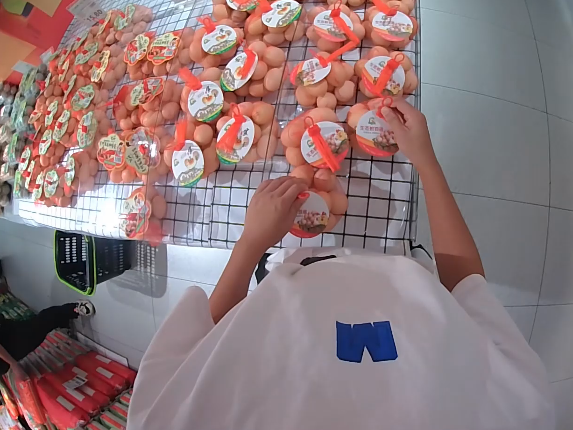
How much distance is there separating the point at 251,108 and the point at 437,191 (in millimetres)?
374

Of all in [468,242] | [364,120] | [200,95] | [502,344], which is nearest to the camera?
[502,344]

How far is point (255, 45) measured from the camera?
53.2cm

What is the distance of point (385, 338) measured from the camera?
226 millimetres

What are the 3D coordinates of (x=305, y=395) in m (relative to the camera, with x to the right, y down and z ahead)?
(0.007, 0.127, 0.174)

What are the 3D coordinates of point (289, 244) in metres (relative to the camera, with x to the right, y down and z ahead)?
(0.006, 0.058, 0.578)

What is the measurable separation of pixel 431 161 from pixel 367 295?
0.798 feet

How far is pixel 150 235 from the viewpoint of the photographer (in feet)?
2.16

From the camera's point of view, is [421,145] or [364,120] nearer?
[421,145]

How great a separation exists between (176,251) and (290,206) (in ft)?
4.50

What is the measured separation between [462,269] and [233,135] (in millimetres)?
463

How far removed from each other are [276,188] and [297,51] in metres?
0.35

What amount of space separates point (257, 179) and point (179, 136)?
0.632ft

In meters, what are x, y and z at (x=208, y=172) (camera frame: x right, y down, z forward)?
(-0.171, -0.092, 0.601)

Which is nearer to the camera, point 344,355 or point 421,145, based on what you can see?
point 344,355

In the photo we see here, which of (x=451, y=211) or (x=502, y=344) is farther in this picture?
(x=451, y=211)

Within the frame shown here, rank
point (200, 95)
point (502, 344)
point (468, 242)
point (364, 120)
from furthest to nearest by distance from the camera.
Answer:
point (200, 95) > point (364, 120) > point (468, 242) > point (502, 344)

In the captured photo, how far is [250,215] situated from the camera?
471mm

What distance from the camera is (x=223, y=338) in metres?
0.22

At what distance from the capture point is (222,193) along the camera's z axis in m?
0.62

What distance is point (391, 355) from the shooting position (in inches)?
8.15

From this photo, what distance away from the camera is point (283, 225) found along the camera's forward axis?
1.535 ft

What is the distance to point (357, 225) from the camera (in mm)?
546
